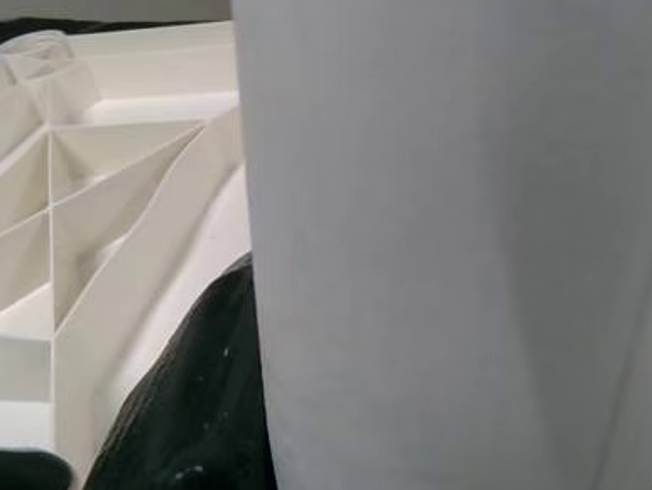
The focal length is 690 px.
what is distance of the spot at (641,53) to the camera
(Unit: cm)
4.5 centimetres
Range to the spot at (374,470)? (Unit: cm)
5.6 centimetres
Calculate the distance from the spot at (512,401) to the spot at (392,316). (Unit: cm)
1.1 centimetres
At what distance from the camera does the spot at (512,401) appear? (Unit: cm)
5.3 centimetres
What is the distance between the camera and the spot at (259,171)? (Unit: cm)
5.6 centimetres
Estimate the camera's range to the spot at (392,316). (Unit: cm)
5.2 centimetres
